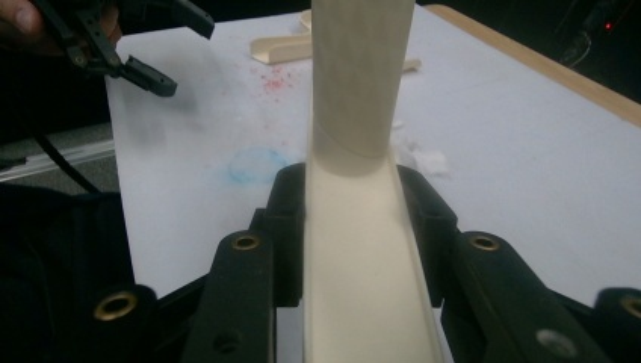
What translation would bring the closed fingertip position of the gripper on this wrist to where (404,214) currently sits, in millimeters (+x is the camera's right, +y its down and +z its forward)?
(13, 2, -26)

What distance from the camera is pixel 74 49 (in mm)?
243

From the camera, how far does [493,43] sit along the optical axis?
0.52 m

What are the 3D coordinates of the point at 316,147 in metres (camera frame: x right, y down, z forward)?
(-0.001, -0.010, 0.098)

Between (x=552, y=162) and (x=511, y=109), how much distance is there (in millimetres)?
84

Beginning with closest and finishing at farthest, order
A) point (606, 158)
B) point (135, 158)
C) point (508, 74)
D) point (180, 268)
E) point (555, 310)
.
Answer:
1. point (555, 310)
2. point (180, 268)
3. point (135, 158)
4. point (606, 158)
5. point (508, 74)

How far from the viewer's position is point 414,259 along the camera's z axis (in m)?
0.08

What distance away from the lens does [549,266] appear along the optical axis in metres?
0.23

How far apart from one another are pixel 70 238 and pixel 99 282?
5.8 cm

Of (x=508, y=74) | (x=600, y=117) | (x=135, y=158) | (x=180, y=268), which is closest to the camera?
(x=180, y=268)

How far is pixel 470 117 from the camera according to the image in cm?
34.6

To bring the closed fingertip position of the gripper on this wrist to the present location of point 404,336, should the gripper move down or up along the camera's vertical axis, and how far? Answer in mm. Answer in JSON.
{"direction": "down", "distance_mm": 25}

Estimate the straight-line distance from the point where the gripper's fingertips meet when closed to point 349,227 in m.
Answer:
0.03

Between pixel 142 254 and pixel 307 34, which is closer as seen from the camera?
pixel 142 254

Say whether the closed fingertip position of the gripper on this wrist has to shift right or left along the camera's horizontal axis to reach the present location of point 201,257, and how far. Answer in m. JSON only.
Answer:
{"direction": "left", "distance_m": 0.087}

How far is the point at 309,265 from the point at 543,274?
0.22 m

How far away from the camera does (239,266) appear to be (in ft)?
0.21

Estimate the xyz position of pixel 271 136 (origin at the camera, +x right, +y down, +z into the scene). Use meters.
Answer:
(-0.045, -0.041, 0.306)

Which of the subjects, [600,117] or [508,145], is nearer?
[508,145]

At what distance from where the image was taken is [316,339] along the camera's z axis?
6.7cm

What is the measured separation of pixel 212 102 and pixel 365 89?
0.29m

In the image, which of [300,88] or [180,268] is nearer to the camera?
[180,268]

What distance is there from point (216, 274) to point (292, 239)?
0.02 m

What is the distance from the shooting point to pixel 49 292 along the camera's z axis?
249 mm

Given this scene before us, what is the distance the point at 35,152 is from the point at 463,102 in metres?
1.49

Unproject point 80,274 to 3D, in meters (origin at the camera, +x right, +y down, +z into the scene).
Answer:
(-0.193, 0.076, 0.264)

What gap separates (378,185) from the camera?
3.65 inches
